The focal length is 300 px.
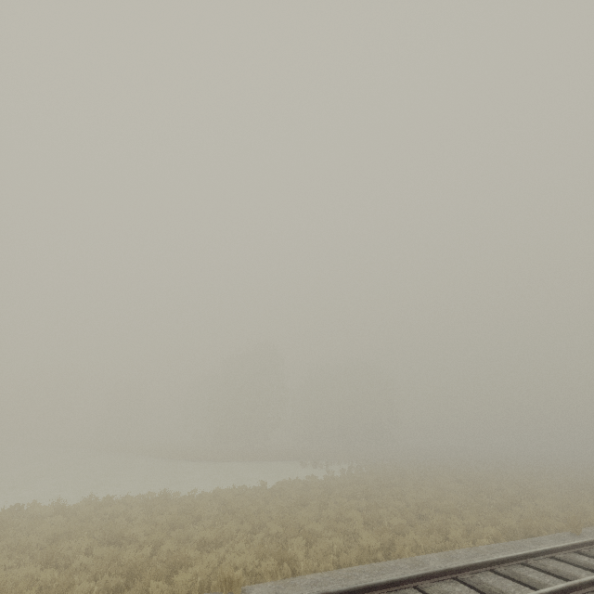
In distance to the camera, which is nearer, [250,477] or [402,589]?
[402,589]

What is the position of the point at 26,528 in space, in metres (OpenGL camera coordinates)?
(-9.79, -8.38, -10.74)

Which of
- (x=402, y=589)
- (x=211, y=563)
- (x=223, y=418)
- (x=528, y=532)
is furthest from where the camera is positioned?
(x=223, y=418)

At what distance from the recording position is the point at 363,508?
1463cm

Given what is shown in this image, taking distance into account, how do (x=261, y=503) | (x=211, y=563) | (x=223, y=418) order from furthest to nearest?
(x=223, y=418) → (x=261, y=503) → (x=211, y=563)

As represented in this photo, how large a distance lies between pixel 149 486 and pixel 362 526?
1906 cm

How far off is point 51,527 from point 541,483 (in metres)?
28.7

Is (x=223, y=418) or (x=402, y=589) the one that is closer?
(x=402, y=589)

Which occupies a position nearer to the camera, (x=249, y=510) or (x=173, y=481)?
(x=249, y=510)

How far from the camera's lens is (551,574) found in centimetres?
730

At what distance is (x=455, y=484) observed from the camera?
821 inches

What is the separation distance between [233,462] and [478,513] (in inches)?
1183

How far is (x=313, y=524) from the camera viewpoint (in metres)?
11.1

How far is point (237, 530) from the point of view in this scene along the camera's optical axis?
11.5 meters

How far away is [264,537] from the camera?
422 inches

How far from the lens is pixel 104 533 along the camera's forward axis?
1038cm
